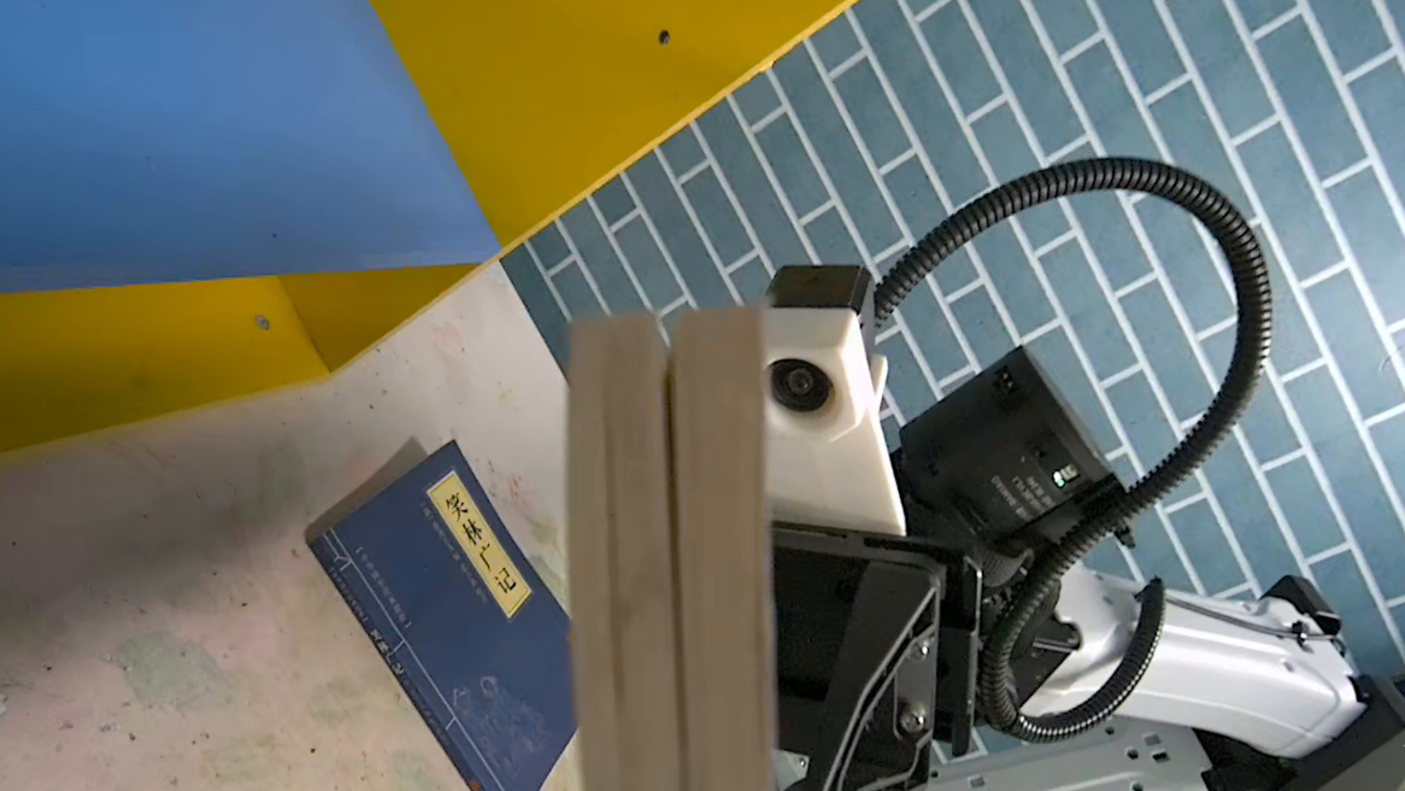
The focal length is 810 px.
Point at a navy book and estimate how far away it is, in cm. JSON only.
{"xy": [472, 632], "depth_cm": 48.1}
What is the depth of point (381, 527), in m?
0.456
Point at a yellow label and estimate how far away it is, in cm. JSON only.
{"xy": [448, 492], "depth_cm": 51.4}
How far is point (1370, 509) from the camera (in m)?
0.696
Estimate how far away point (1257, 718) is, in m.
0.394
